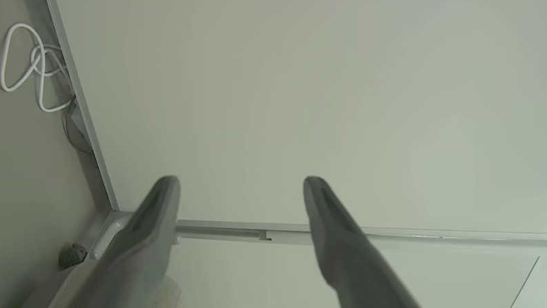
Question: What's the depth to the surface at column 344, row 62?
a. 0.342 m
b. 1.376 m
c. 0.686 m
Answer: c. 0.686 m

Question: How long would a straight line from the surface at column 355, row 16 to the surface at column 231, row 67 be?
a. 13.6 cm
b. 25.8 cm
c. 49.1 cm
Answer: b. 25.8 cm

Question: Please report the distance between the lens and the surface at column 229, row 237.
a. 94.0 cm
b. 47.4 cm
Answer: a. 94.0 cm

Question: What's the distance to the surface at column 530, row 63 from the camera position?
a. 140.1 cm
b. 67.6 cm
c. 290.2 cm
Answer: b. 67.6 cm

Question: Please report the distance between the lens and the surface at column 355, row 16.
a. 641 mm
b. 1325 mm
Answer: a. 641 mm

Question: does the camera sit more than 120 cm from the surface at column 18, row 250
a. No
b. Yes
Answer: a. No

